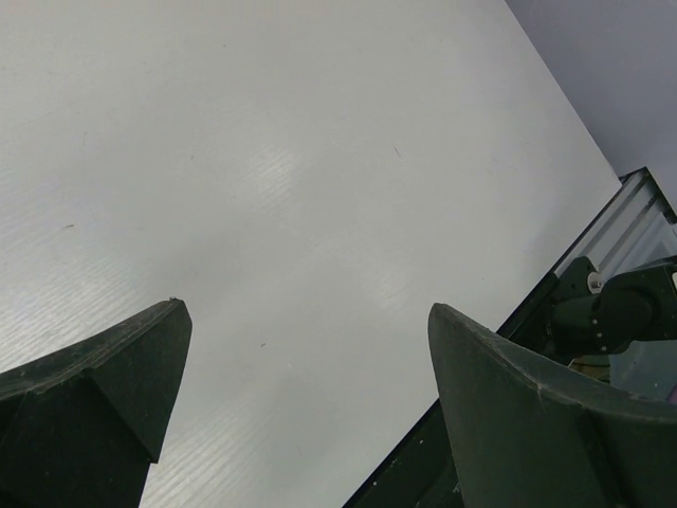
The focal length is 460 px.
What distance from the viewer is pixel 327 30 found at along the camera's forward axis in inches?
18.54

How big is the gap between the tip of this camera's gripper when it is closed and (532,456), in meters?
0.086

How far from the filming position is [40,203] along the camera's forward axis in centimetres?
32.0

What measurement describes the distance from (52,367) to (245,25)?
0.417m

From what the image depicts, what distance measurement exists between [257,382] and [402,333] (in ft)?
0.477

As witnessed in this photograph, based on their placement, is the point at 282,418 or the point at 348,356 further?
the point at 348,356

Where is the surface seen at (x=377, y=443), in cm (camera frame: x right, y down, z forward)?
(3.3, 16.5, 39.8)

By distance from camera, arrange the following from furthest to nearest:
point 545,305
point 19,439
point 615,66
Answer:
point 615,66 > point 545,305 > point 19,439

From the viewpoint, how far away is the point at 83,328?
1.033ft

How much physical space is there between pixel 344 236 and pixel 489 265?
0.175 meters

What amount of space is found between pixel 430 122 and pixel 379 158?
0.087 metres

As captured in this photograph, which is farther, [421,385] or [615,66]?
[615,66]

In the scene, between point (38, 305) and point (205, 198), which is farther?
point (205, 198)

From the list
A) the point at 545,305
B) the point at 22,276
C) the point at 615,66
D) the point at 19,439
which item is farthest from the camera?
the point at 615,66

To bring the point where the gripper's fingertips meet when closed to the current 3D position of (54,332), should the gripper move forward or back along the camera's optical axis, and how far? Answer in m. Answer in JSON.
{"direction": "forward", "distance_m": 0.157}

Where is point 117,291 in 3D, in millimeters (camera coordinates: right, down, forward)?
(-163, 28, 331)

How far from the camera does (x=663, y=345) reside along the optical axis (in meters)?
0.604

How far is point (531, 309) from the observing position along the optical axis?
513 millimetres

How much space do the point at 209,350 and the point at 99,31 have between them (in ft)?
0.898

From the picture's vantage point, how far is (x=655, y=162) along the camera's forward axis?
0.664m

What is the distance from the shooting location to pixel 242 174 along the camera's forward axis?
1.296ft

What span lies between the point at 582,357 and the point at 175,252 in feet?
1.483

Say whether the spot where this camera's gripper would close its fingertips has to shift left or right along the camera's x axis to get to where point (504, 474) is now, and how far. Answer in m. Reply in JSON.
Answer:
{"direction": "right", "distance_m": 0.041}

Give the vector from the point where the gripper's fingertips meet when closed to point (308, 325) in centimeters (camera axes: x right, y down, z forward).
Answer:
(-1.6, 4.3, 24.3)

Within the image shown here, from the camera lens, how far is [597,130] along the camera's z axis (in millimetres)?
689

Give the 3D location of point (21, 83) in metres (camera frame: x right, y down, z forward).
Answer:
(-0.236, -0.127, 0.331)

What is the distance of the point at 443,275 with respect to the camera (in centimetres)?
46.9
